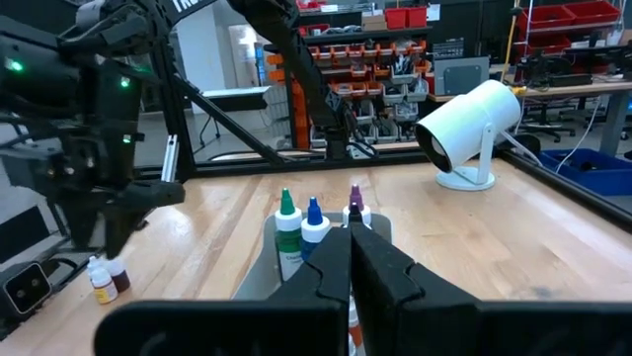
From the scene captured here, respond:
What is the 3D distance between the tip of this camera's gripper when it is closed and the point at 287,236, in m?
0.211

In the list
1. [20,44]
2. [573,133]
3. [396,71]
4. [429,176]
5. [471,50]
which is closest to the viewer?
[20,44]

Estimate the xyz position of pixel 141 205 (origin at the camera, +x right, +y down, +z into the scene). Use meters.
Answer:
(-0.171, 0.025, 0.310)

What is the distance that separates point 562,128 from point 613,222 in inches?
146.42

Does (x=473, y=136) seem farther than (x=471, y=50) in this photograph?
No

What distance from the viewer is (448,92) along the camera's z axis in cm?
218.7

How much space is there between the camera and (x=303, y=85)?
2.068 ft

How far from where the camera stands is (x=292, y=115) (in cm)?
256.2

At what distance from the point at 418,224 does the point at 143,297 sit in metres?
0.373

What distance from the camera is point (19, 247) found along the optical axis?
2.062 metres

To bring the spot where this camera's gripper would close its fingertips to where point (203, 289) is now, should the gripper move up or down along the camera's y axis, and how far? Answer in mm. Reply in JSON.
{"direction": "down", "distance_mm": 110}

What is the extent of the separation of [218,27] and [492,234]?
16.289 feet

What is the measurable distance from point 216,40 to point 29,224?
3.363 meters

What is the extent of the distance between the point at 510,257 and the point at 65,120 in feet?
1.669

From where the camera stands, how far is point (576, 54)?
3.488m

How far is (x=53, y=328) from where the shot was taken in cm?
33.3

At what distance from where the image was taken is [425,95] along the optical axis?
7.053ft

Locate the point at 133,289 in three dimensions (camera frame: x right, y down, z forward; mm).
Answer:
(-223, 133, 386)

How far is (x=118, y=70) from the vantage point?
12.96 inches

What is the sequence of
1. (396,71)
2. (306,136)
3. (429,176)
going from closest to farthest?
1. (429,176)
2. (396,71)
3. (306,136)

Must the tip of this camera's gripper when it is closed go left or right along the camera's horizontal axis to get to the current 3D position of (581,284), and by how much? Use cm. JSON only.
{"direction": "right", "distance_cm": 26.5}

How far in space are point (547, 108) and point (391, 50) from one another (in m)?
2.677

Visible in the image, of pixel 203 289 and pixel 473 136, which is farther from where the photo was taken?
pixel 473 136

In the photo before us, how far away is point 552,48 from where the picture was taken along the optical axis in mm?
3597

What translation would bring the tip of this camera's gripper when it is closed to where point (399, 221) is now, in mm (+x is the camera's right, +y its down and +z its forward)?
(114, 45, 379)

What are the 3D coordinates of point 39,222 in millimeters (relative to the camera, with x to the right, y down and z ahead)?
(-1936, 296, 2210)

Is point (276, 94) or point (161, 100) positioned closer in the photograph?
point (161, 100)
